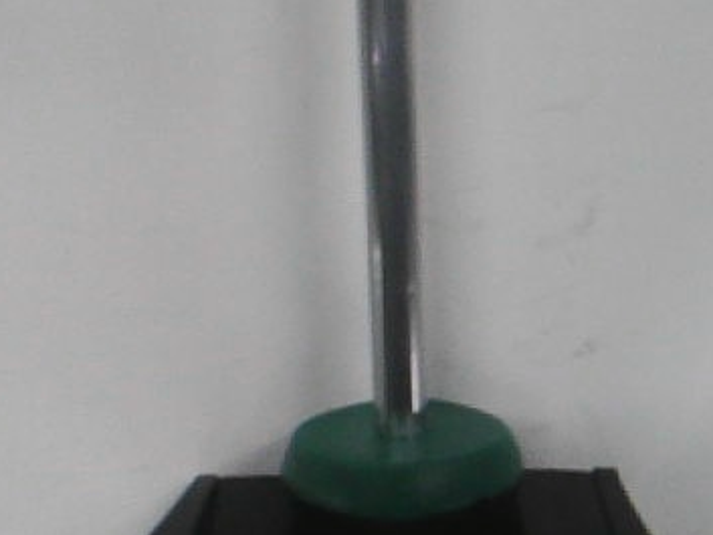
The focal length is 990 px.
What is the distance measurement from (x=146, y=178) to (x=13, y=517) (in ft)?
0.154

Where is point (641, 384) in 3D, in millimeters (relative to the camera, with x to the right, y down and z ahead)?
(37, 15, 129)

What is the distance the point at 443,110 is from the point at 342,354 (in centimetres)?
3.3

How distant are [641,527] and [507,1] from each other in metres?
0.063

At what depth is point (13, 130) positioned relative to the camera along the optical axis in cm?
12.2

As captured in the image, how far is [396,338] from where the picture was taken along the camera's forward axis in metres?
0.107

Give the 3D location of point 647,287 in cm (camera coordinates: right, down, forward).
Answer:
(3.7, 0.3, 12.7)

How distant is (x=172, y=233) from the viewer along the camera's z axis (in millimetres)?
124

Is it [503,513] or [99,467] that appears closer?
[503,513]

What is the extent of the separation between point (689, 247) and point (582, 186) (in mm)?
16

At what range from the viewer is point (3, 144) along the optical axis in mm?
122

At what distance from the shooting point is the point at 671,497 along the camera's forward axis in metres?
0.133

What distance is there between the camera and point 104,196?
12.3 cm

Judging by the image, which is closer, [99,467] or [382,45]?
[382,45]

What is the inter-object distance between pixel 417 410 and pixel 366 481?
0.46 inches

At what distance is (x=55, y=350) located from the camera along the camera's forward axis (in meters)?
0.126

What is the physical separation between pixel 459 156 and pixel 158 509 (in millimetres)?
60

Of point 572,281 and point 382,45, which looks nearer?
point 382,45

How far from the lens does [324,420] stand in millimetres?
115

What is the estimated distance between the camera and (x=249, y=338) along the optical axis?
12.6cm

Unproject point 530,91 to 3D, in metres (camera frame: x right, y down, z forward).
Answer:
(0.021, -0.022, 0.123)
